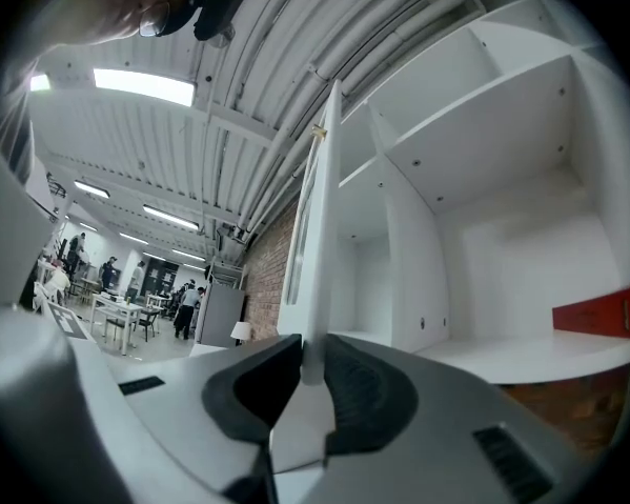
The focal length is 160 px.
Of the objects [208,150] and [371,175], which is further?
[208,150]

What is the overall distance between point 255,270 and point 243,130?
70.48 inches

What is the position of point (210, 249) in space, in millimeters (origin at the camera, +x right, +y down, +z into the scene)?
(-2768, -71, 3775)

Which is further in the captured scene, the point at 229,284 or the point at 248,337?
the point at 229,284

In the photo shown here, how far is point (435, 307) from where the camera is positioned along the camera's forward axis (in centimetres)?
21.4

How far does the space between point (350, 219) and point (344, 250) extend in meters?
0.118

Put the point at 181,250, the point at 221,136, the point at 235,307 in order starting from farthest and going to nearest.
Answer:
the point at 181,250 → the point at 235,307 → the point at 221,136

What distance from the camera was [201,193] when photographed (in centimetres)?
229.5

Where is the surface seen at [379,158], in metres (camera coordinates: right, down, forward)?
(0.107, -0.157, 0.235)

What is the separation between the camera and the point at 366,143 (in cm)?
49.6

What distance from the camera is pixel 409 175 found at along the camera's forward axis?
269 mm

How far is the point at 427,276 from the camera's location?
0.696ft

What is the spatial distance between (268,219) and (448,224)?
2.392 meters

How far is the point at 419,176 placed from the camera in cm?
26.6

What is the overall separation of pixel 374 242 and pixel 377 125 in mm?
332

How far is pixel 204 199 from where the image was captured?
8.164 ft

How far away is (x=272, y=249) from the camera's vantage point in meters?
1.748

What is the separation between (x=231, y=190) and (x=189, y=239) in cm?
232.5

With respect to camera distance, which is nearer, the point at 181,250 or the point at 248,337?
the point at 248,337

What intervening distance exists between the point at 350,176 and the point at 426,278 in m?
0.242

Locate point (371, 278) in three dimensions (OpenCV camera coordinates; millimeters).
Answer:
(176, 81, 473)

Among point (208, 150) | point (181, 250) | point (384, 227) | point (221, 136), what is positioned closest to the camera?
point (384, 227)

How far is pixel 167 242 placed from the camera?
332.0cm
